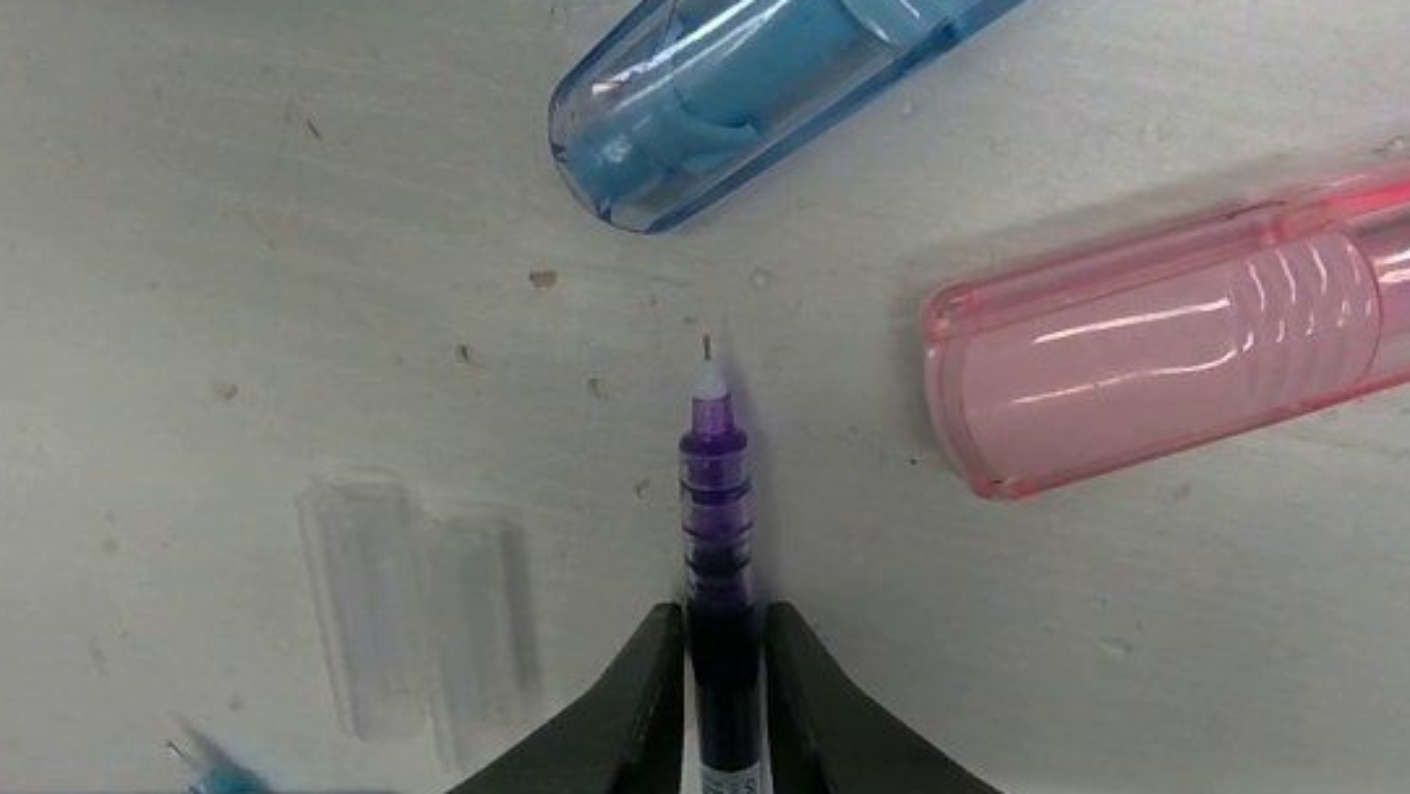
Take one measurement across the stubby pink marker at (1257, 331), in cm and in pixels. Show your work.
Physical span: about 2.5 cm
Edges: (1222, 212), (1283, 420)
Apparent span = sqrt((1283 - 1222)^2 + (420 - 212)^2) = 217 px
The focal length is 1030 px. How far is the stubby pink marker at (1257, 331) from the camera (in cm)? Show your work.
Distance from the camera = focal length * physical span / apparent span = 1030 * 2.5 / 217 = 11.9 cm
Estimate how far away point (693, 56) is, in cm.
10.8
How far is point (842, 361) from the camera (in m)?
0.133
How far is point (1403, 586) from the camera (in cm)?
13.8
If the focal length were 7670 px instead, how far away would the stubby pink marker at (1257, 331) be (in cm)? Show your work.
Distance from the camera = focal length * physical span / apparent span = 7670 * 2.5 / 217 = 88.4 cm
